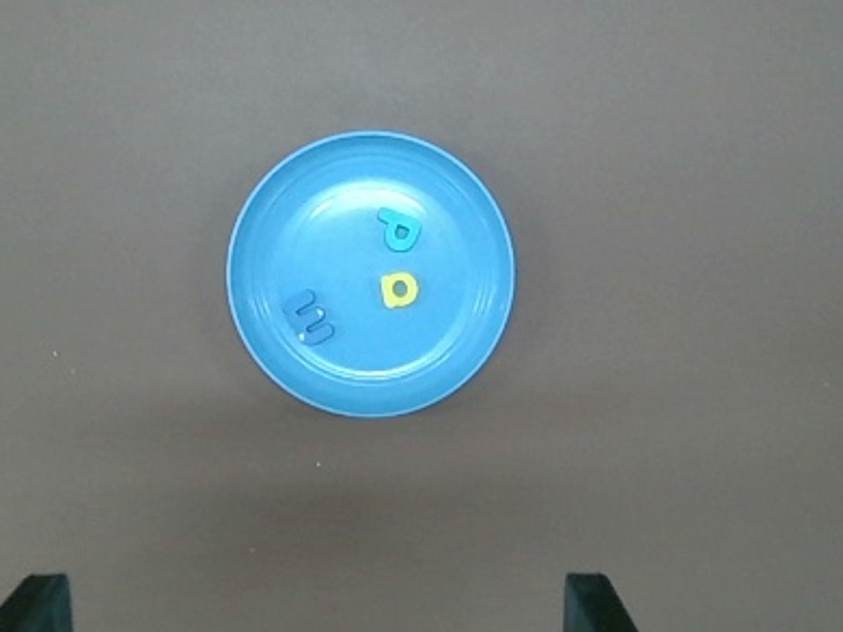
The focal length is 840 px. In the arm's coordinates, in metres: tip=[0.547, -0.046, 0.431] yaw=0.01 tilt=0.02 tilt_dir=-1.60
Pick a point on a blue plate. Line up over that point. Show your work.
Blue plate: pixel (369, 255)
Where the gripper would land: (360, 297)
Offset right in the image ≈ 0.007 m
Offset up in the image ≈ 0.030 m
Image right, in the arm's axes = (cos(yaw), sin(yaw)) = (cos(0.01), sin(0.01)) = (1.000, 0.010)
Image up, in the arm's axes = (-sin(yaw), cos(yaw)) = (-0.010, 1.000)
Move = offset right · image right + offset up · image up = 0.007 · (1.000, 0.010) + 0.030 · (-0.010, 1.000) = (0.007, 0.030) m
Goal = tip + move = (0.547, -0.046) + (0.007, 0.030) = (0.554, -0.016) m
Distance to move = √(0.007² + 0.030²) = 0.031 m
Lined up before the move (within 0.02 m)? 0.031 ≥ 0.02, so no
